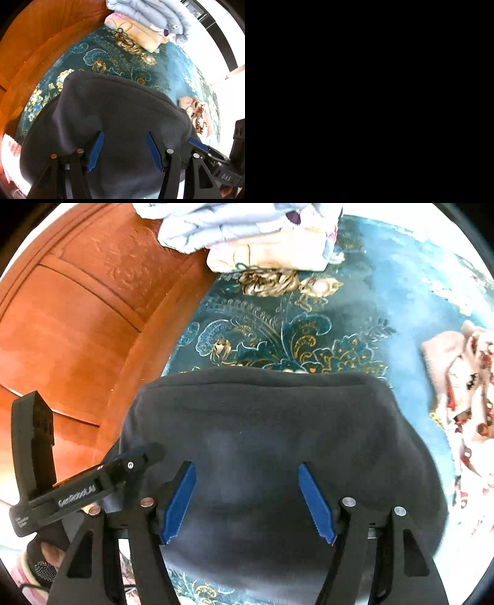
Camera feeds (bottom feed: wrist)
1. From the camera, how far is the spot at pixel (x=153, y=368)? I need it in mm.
The depth is 481 millimetres.
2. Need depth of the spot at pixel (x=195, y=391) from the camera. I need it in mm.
184 millimetres or so.
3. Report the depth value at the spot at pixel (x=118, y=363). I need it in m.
The depth is 0.381 metres.
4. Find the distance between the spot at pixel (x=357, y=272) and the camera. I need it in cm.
37.1 centimetres from the camera.
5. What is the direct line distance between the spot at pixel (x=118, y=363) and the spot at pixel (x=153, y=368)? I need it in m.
About 0.115 metres, straight-line.
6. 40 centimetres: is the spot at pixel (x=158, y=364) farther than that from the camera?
yes
